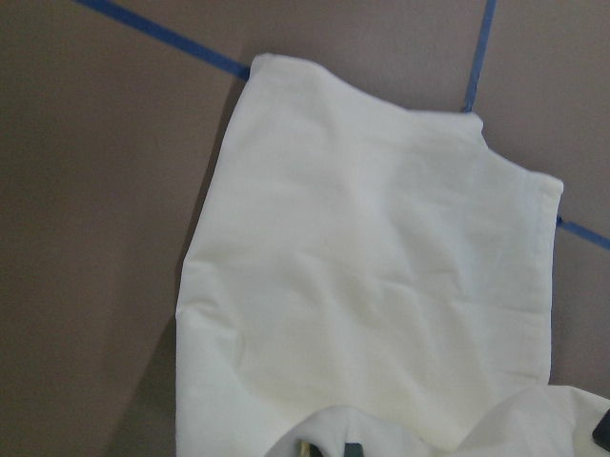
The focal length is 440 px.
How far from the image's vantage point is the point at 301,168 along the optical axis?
282mm

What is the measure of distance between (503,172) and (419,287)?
11.3 centimetres

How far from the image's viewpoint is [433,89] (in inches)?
12.91

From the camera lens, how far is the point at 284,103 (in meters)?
0.28

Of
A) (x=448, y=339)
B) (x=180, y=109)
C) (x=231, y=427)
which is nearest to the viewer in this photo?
(x=231, y=427)

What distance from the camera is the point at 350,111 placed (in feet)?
0.97

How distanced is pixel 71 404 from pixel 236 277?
106 millimetres

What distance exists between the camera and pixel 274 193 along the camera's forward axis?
27.5 centimetres

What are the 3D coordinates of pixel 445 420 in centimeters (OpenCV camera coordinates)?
(9.5, 12.8, 29.9)

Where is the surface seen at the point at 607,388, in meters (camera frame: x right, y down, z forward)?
(0.241, 0.126, 0.351)

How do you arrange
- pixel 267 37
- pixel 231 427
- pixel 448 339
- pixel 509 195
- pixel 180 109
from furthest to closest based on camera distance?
pixel 509 195 → pixel 448 339 → pixel 267 37 → pixel 180 109 → pixel 231 427

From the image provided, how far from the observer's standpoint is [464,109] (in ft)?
1.10

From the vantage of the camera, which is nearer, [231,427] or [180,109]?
[231,427]

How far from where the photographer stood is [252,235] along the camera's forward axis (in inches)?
10.46

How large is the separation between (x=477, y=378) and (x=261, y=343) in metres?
0.16

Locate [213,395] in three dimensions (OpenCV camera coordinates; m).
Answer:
(-0.049, 0.088, 0.237)

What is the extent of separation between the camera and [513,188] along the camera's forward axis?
33.8 centimetres

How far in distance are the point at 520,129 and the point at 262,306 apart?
0.25m

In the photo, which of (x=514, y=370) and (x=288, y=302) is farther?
(x=514, y=370)

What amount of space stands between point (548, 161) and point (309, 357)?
0.25m

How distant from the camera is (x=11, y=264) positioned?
22.3 centimetres

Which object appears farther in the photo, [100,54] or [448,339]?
[448,339]

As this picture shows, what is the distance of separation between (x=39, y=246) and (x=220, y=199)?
0.319 feet
